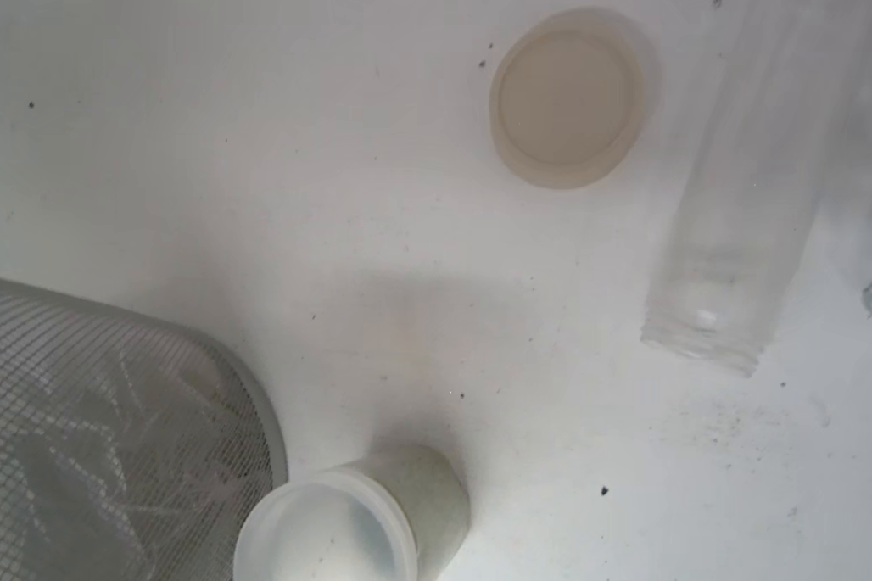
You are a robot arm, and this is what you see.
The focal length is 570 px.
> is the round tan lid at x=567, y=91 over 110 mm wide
no
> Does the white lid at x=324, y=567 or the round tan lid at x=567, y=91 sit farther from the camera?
Depth comparison of the white lid at x=324, y=567 and the round tan lid at x=567, y=91: the farther is the round tan lid.
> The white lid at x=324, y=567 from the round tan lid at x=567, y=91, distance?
The straight-line distance between the white lid at x=324, y=567 and the round tan lid at x=567, y=91 is 25.8 cm.
